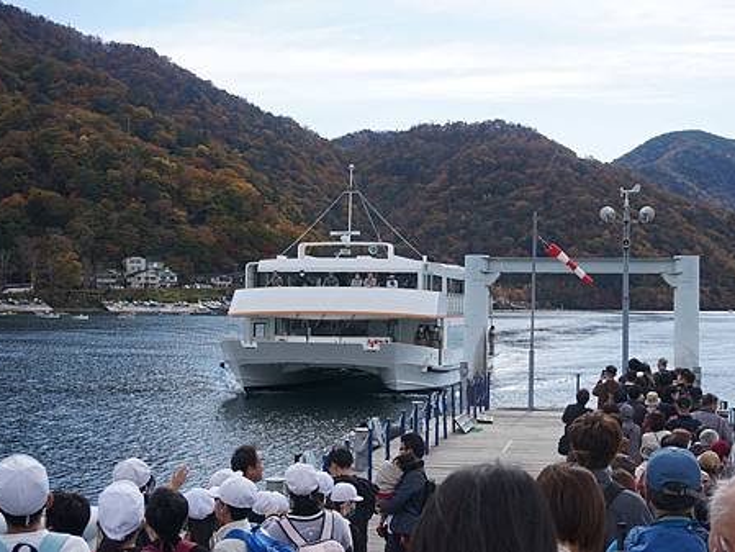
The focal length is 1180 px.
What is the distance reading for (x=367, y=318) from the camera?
38.0 metres

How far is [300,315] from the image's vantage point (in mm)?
37426

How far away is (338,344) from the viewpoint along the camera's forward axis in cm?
3707

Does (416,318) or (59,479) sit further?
(416,318)

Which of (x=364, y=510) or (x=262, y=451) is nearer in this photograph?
(x=364, y=510)

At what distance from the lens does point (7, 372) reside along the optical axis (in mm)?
54728

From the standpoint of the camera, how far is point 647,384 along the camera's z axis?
1681 cm

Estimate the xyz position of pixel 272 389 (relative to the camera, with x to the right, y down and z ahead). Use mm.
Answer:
(-3347, 3989, 41759)

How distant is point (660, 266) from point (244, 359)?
1571cm

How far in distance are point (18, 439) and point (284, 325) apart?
464 inches

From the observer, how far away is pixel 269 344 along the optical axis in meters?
37.6

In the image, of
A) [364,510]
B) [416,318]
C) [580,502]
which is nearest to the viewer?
[580,502]

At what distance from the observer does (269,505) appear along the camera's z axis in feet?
22.7

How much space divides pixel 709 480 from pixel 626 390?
7.11m

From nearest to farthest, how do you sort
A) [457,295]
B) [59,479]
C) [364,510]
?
[364,510]
[59,479]
[457,295]

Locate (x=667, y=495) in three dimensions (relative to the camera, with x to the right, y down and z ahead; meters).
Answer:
(1.21, 0.89, 4.73)

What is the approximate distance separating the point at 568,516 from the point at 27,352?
69171mm

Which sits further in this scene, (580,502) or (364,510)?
(364,510)

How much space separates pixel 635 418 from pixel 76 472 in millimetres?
16159

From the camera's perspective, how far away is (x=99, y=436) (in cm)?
3201

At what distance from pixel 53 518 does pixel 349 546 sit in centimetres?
176

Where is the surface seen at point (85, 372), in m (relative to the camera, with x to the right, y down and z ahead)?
(-13.24, 4.55, 56.01)

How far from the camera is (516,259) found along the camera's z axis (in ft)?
94.4
